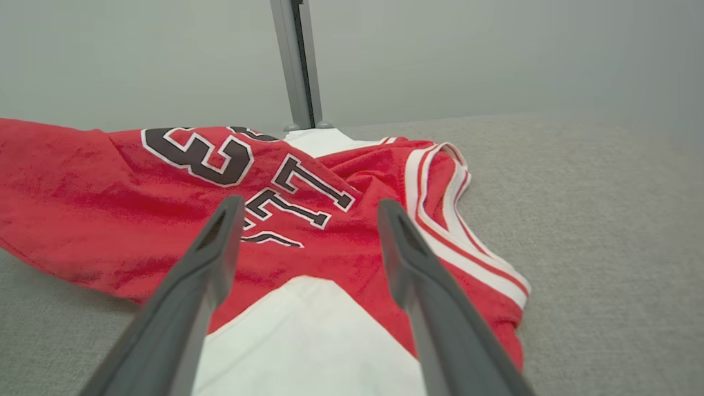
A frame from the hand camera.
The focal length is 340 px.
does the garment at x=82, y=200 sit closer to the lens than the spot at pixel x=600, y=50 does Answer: yes
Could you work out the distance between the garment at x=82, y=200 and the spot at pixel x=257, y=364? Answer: 159 millimetres
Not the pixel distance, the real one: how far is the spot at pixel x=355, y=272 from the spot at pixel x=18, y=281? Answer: 253 millimetres
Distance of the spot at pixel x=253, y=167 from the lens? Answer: 239 millimetres
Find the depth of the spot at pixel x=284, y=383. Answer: 153 millimetres
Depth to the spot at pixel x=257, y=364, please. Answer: 158 millimetres
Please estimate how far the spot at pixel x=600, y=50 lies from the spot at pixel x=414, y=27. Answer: 326 millimetres
